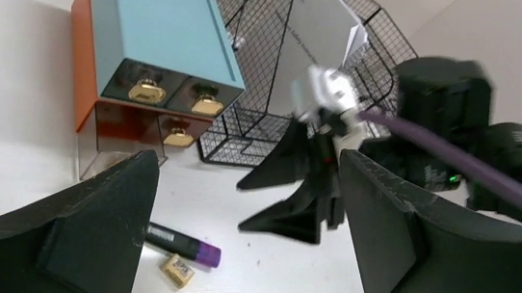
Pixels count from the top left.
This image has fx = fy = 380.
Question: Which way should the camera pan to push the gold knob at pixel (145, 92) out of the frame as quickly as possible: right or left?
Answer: right

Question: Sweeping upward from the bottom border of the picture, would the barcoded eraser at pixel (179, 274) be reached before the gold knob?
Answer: yes

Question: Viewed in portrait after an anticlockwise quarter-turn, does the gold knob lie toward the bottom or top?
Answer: bottom

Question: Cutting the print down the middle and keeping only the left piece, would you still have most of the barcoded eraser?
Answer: yes

